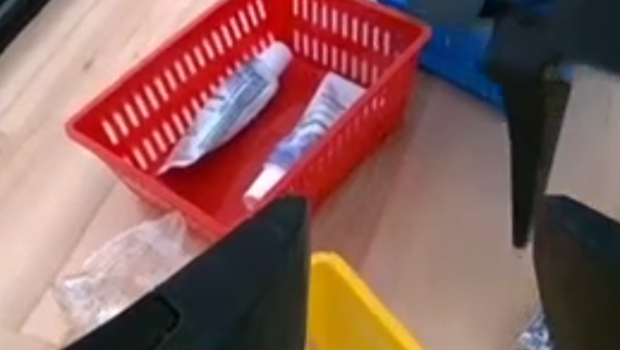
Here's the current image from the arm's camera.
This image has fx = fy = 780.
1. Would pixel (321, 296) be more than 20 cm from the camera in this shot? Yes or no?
Yes
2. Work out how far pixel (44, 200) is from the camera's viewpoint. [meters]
Roughly 0.412 m
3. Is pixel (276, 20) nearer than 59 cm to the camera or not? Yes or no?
Yes
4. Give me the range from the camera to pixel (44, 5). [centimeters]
Roughly 51.8 cm
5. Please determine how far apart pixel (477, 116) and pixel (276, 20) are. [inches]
Roughly 5.0 in
